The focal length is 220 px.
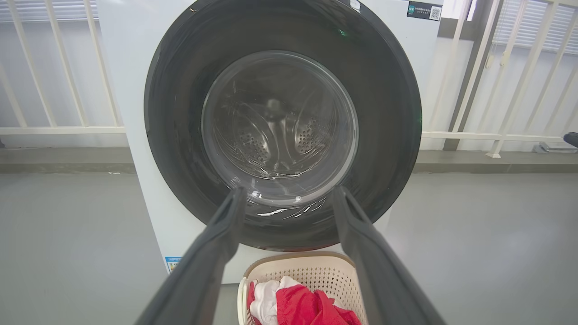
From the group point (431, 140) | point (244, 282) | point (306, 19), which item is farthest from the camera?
point (431, 140)

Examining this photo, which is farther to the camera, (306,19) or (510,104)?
(510,104)

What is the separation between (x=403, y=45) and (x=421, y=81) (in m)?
0.080

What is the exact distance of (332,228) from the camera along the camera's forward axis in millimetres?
492

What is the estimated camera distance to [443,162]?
146.0 cm

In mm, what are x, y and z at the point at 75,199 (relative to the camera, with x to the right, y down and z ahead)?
(-1060, 114, 1032)

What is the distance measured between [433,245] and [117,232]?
1.230 m

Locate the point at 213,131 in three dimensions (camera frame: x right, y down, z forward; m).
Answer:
(-0.161, -0.093, 0.456)

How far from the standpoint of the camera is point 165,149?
41.0 cm

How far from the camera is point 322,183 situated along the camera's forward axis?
19.79 inches

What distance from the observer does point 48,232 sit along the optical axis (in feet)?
2.695

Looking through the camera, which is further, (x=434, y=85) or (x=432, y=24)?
(x=434, y=85)

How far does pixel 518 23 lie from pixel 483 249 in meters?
1.418

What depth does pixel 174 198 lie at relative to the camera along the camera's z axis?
49.1 centimetres

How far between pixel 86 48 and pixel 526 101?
2776 mm

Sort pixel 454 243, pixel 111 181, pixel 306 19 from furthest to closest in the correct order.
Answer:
pixel 111 181 > pixel 454 243 > pixel 306 19

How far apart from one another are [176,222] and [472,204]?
1341 mm

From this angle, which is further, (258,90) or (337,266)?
(337,266)

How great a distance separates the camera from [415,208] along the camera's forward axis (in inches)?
41.94

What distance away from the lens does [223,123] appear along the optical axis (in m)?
0.458

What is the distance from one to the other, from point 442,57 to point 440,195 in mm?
873

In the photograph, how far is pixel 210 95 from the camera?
410mm

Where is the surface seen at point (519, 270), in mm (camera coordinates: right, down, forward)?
(791, 328, 733)
